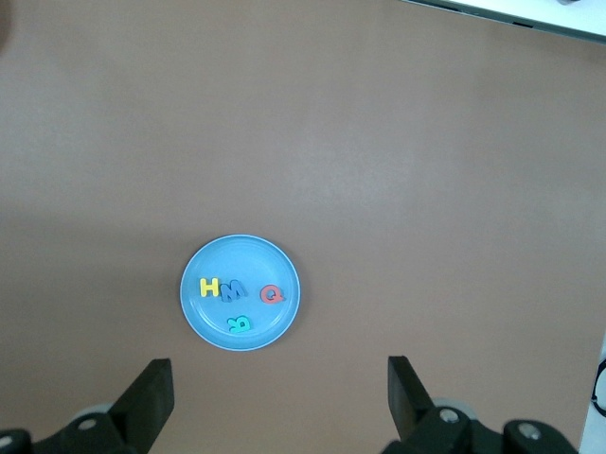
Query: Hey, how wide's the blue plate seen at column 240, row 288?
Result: 198 millimeters
